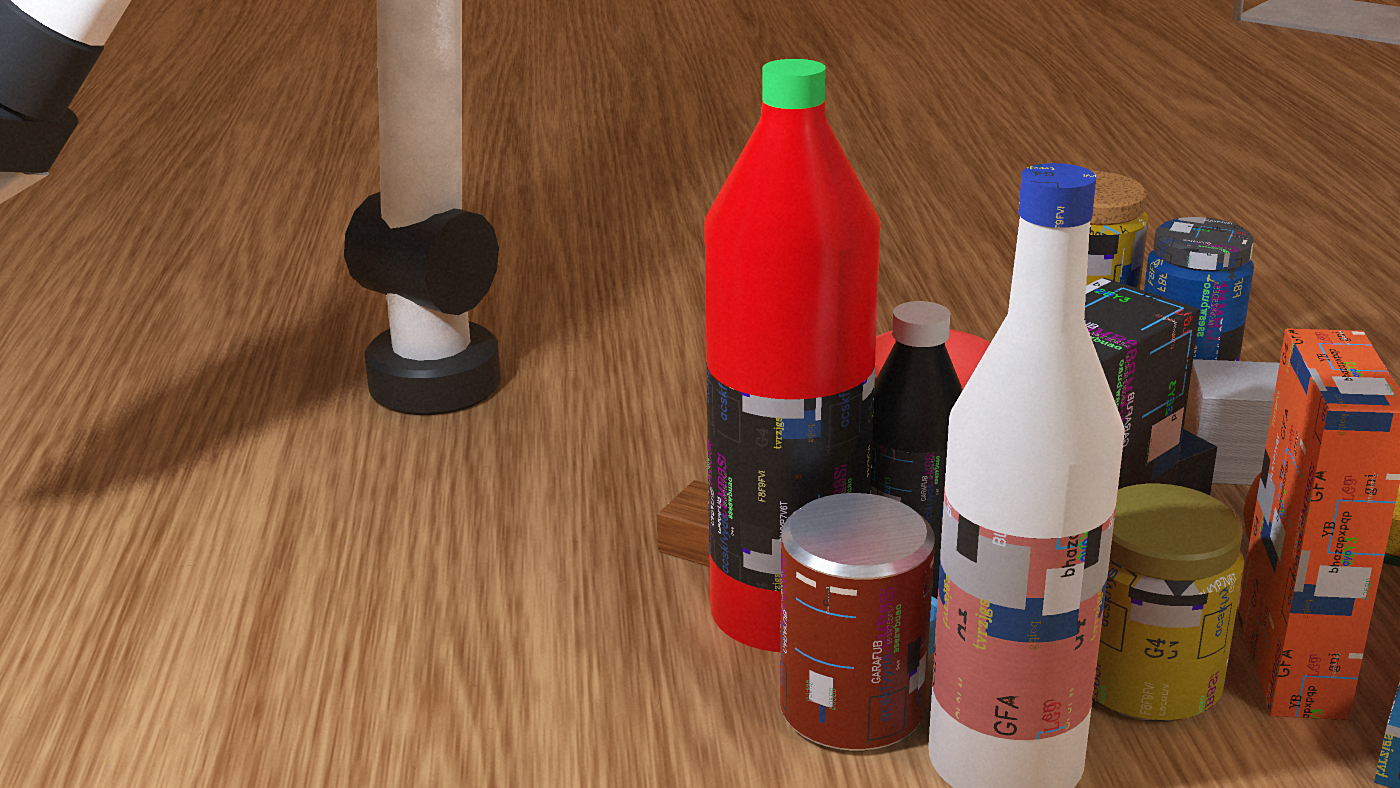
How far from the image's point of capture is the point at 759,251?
2.512 ft

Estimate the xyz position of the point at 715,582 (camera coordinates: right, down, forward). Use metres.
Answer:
(0.009, 0.104, 0.881)

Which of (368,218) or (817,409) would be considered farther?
(368,218)

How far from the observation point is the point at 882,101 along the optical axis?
1.758 m

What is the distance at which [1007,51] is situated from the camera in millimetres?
1929

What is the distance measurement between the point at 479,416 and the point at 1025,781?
50.5cm

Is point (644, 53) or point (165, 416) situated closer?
point (165, 416)

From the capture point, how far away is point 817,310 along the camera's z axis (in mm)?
777

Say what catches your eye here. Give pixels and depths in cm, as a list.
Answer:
- can (855, 620): 75.5 cm
- bottle (1028, 517): 68.6 cm

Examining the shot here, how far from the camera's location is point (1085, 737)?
2.504 feet

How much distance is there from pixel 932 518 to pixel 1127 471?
0.107 metres

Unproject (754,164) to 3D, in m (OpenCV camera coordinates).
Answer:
(0.026, -0.110, 0.771)

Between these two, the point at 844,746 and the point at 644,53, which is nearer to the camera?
the point at 844,746

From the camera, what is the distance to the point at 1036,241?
656 mm

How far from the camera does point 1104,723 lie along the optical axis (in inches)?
31.96

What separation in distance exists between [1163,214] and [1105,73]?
45.2 centimetres

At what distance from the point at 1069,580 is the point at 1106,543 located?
25 millimetres

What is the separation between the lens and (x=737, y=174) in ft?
2.560
